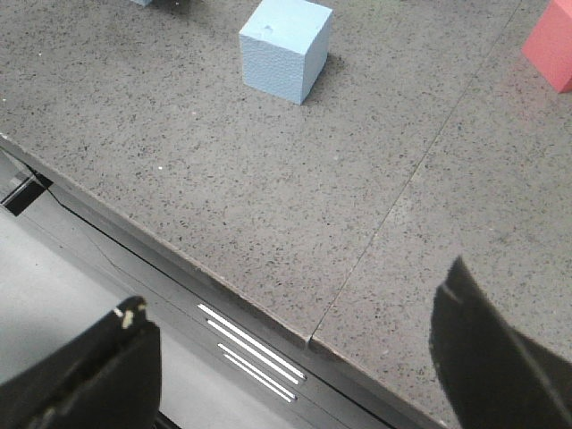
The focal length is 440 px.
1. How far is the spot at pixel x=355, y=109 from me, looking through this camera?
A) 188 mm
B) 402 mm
B
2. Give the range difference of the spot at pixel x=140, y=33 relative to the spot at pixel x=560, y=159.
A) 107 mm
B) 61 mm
B
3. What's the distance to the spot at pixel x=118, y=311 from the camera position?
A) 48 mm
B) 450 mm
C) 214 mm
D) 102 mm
D
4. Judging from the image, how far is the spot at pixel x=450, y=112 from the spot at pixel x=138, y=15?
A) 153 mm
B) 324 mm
B
